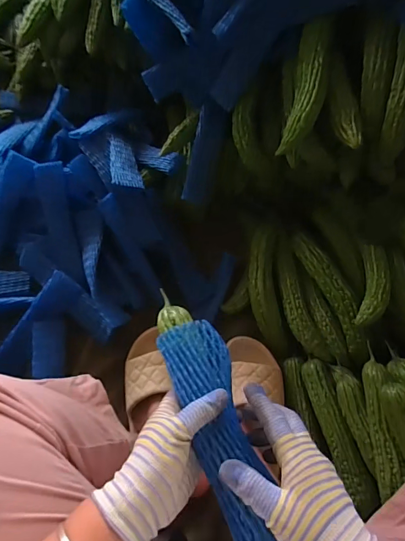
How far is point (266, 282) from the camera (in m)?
0.675
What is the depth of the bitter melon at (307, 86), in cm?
55.8
